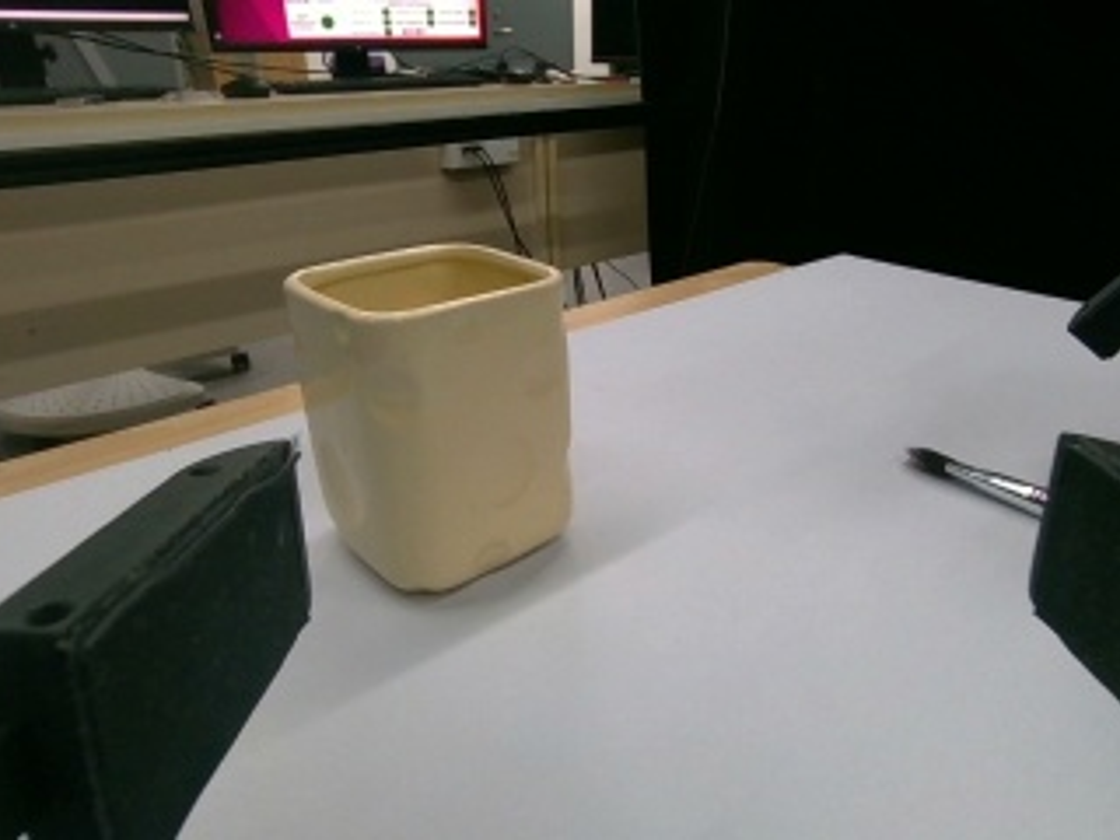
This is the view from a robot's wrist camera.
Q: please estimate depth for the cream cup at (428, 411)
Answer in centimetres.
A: Roughly 24.2 cm.
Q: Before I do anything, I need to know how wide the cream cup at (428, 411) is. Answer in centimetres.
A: Something like 9.9 cm.
